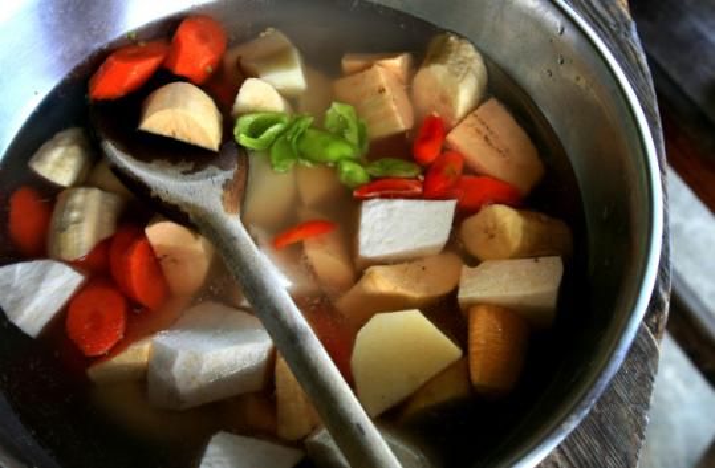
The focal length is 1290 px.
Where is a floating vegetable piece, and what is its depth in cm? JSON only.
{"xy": [514, 234], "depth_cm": 55.6}
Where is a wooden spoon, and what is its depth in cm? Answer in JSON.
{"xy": [242, 256], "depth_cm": 53.2}
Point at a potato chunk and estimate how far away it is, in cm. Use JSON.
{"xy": [401, 287], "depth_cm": 54.5}
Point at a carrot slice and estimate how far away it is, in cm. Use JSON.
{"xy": [126, 70], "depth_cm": 60.9}
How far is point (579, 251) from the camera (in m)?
0.569
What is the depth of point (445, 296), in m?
0.550
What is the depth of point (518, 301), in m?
0.538
